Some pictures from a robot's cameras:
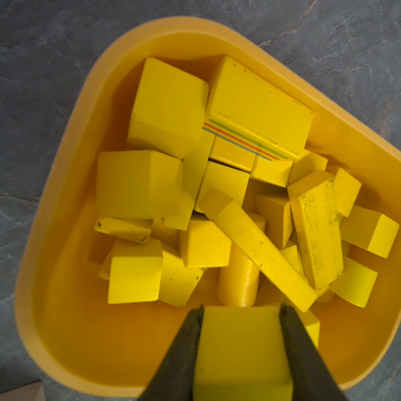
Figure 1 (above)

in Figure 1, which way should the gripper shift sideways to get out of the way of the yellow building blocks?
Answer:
Right.
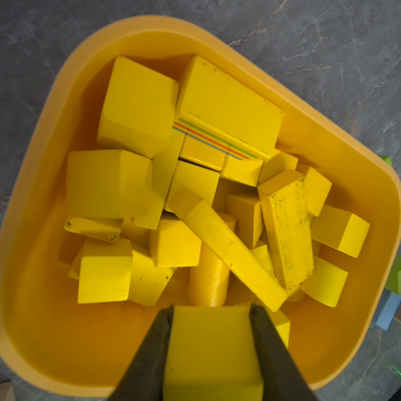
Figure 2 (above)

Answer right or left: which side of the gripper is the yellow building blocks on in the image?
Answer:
Left.
